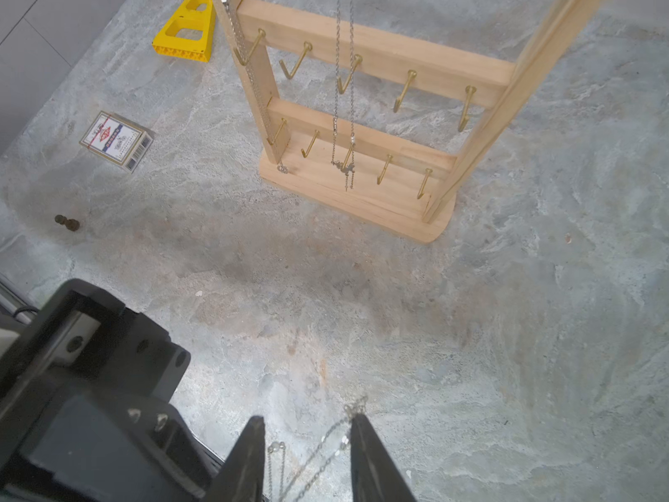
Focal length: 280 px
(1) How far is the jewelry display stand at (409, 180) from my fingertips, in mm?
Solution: 329 mm
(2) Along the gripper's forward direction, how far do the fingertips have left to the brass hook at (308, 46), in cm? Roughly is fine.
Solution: 19 cm
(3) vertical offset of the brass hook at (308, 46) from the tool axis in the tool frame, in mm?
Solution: up 131 mm
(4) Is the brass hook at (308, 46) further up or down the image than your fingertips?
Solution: up
